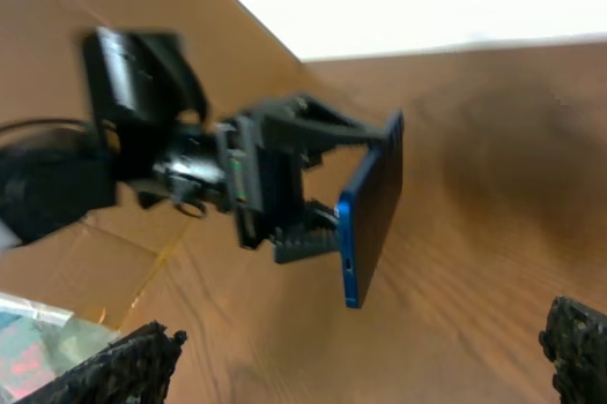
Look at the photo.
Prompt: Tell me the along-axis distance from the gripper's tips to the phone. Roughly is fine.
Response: ~5 inches

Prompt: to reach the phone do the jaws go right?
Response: yep

